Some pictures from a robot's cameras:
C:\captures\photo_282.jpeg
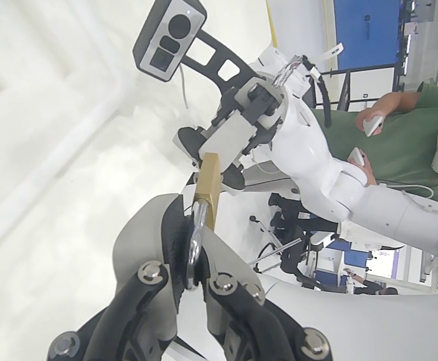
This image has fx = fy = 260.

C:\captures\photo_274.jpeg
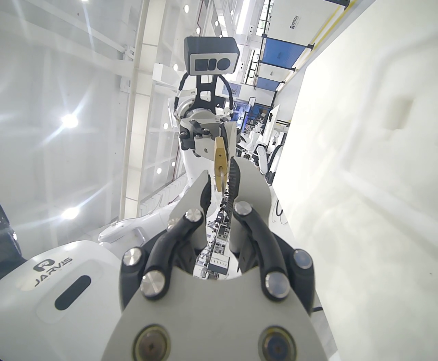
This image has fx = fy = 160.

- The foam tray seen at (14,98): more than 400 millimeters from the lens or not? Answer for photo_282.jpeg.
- no
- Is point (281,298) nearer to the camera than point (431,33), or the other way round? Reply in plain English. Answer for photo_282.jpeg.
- Of point (431,33) and point (281,298), the one in front from the camera's view is point (281,298).
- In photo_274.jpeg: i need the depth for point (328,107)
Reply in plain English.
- The camera is separated from point (328,107) by 442 millimeters.
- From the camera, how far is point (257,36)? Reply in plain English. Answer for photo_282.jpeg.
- Along the camera's viewing axis, point (257,36) is 738 millimeters out.
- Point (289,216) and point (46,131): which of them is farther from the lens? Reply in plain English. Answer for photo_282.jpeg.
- Between point (289,216) and point (46,131), the one lying at greater depth is point (289,216).
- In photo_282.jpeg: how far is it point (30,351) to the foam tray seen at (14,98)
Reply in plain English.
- The distance of point (30,351) from the foam tray seen at (14,98) is about 290 millimeters.
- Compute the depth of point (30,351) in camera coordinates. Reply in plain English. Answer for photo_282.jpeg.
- The camera is separated from point (30,351) by 256 millimeters.
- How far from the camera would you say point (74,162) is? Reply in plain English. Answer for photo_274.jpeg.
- The depth of point (74,162) is 2972 millimeters.
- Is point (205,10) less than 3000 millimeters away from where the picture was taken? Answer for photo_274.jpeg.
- no
